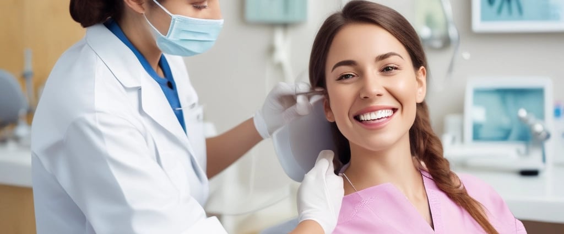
Where along the depth axis is the lab coat collar located at column 134, row 78, counting from the camera?
A. 4 feet
B. 8 feet
C. 6 feet
C

